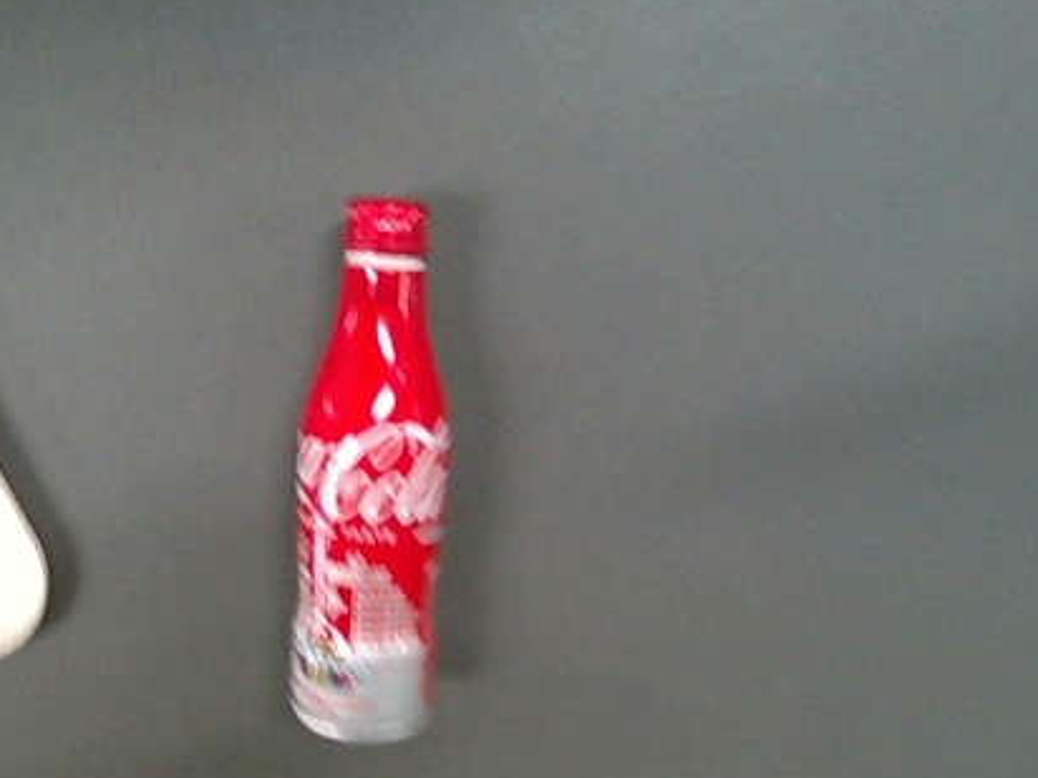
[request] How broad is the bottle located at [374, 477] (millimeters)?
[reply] Around 52 mm across.
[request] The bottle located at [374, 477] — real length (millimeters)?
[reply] It's about 187 mm long.
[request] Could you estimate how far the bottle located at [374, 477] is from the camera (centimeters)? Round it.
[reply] I'd estimate 32 cm.
